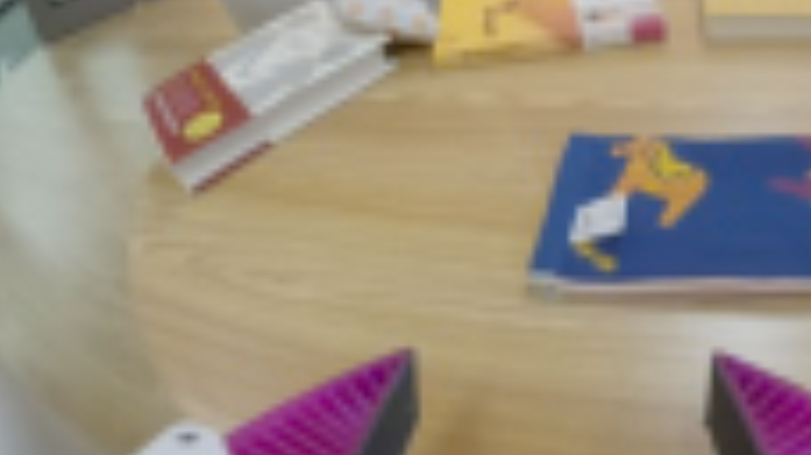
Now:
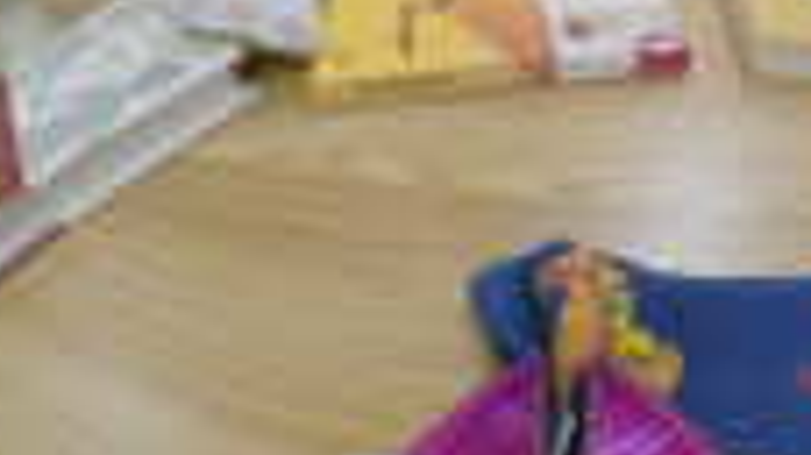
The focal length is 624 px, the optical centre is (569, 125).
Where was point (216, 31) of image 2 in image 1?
[372, 26]
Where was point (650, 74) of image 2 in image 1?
[641, 40]
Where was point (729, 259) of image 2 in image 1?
[671, 130]
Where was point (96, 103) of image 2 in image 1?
[294, 68]
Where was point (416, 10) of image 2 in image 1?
[495, 11]
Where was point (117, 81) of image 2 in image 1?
[306, 56]
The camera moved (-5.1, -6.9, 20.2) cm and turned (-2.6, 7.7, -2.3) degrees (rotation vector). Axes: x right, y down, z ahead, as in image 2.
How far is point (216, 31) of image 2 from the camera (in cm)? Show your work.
In image 1: (372, 26)
Lens distortion: too large to triangulate
Estimated depth ≈ 28.5 cm
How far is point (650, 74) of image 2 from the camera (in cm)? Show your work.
In image 1: (641, 40)
Lens distortion: small
With the camera's turn undone = (641, 40) rotated by (2.6, -7.7, 2.3) degrees = (561, 13)
Parallax in x = 561 - 650 = -89 px
Pixels from centre = 561 - 569 = -8 px
Depth = (focal length · move right - pixels from centre · move ahead) / parallax = (624 · (-5.1) - (-8) · 20.2) / (-89) = (-3182.4 - (-161.6)) / (-89) = -3020.8 / (-89) = 33.9 cm
